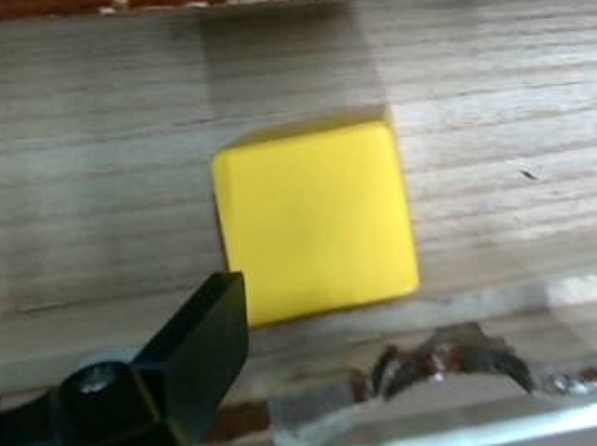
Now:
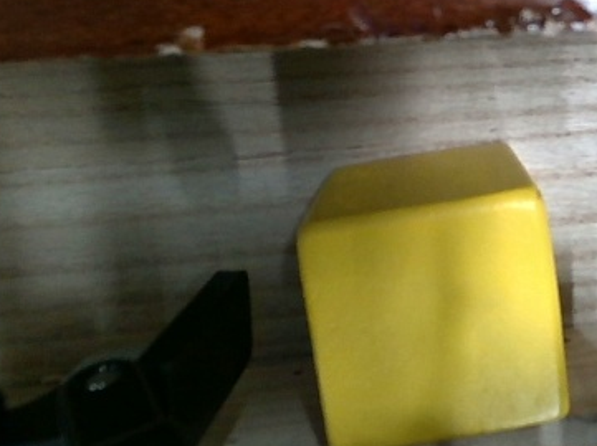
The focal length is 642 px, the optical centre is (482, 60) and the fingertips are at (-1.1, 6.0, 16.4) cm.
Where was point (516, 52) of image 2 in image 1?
[393, 35]
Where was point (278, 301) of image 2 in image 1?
[211, 239]
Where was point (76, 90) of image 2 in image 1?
[47, 75]
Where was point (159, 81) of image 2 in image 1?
[112, 67]
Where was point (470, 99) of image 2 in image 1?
[358, 73]
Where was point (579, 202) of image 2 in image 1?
[449, 151]
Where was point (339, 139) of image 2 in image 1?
[256, 107]
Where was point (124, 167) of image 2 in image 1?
[85, 135]
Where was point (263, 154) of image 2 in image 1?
[196, 121]
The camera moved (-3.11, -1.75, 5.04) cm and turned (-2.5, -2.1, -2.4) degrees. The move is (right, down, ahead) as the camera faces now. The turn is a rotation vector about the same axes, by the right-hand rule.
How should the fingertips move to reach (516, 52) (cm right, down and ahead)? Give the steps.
Match in image 1: (393, 35)
Lens distortion: small
Without the rotation = (393, 35) rotated by (2.5, 2.1, 2.4) degrees = (418, 4)
Parallax in x = 418 - 516 = -98 px
Pixels from centre = 418 - 482 = -64 px
Depth = (focal length * move right - pixels from centre * move ahead) / parallax = (642 * (-3.11) - (-64) * 5.04) / (-98) = (-1996.62 - (-322.56)) / (-98) = -1674.06 / (-98) = 17.1 cm
Right of the camera = (x - centre x) * depth / focal length = (516 - 482) * 17.1 / 642 = 0.9 cm
Down from the camera = (y - centre y) * depth / focal length = (52 - 60) * 17.1 / 642 = -0.2 cm
Offset = (right, down, depth) - fingertips = (0.9, -0.2, 17.1) - (-1.1, 6.0, 16.4) = (2.0, -6.2, 0.7) cm
Between the fingers? no
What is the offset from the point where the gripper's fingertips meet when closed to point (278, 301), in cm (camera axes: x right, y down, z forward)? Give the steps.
Match in image 1: (211, 239)
Lens distortion: small
Without the rotation = (211, 239) rotated by (2.5, 2.1, 2.4) degrees = (235, 196)
Parallax in y = 196 - 301 = -105 px
Pixels from centre = 196 - 60 = 136 px
Depth = (focal length * move down - pixels from centre * move ahead) / parallax = (642 * (-1.75) - 136 * 5.04) / (-105) = (-1123.5 - 685.44) / (-105) = -1808.94 / (-105) = 17.2 cm
Right of the camera = (x - centre x) * depth / focal length = (278 - 482) * 17.2 / 642 = -5.5 cm
Down from the camera = (y - centre y) * depth / focal length = (301 - 60) * 17.2 / 642 = 6.5 cm
Offset = (right, down, depth) - fingertips = (-5.5, 6.5, 17.2) - (-1.1, 6.0, 16.4) = (-4.4, 0.5, 0.8) cm
Between the fingers? maybe
